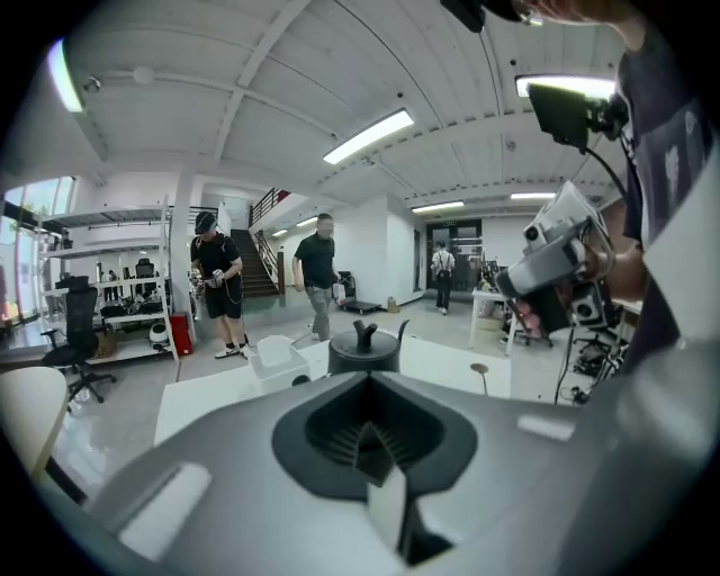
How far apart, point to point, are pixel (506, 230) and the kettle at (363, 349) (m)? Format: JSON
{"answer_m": 5.72}

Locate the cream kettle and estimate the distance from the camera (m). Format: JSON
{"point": null, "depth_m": null}

